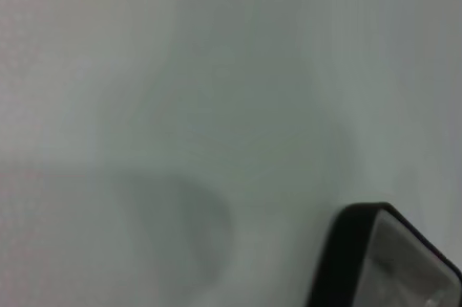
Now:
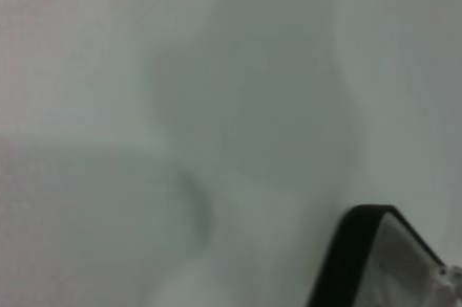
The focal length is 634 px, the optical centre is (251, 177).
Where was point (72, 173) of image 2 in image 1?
[19, 201]
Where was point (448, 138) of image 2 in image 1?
[446, 124]
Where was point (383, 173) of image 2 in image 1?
[377, 167]
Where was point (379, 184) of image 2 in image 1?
[373, 179]
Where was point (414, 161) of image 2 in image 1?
[410, 151]
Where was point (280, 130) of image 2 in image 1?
[258, 132]
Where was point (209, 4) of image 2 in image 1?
[165, 3]
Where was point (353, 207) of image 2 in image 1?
[345, 207]
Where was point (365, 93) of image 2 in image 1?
[351, 84]
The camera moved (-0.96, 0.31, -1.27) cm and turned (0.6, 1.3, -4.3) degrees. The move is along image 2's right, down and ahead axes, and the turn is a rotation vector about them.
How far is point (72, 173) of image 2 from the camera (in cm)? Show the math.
In image 1: (19, 201)
Lens distortion: small
Without the rotation = (19, 201) rotated by (-0.6, -1.3, 4.3) degrees = (1, 190)
Disparity in x = 1 - 72 = -71 px
Pixels from centre = 1 - 251 = -250 px
Depth = (focal length * move right - pixels from centre * move ahead) / disparity = (634 * (-0.96) - (-250) * (-1.27)) / (-71) = (-608.64 - 317.5) / (-71) = -926.14 / (-71) = 13.0 cm
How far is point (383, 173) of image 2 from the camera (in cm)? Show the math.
In image 1: (377, 167)
Lens distortion: small
Without the rotation = (377, 167) rotated by (-0.6, -1.3, 4.3) degrees = (362, 183)
Disparity in x = 362 - 383 = -21 px
Pixels from centre = 362 - 251 = 111 px
Depth = (focal length * move right - pixels from centre * move ahead) / disparity = (634 * (-0.96) - 111 * (-1.27)) / (-21) = (-608.64 - (-140.97)) / (-21) = -467.67 / (-21) = 22.3 cm
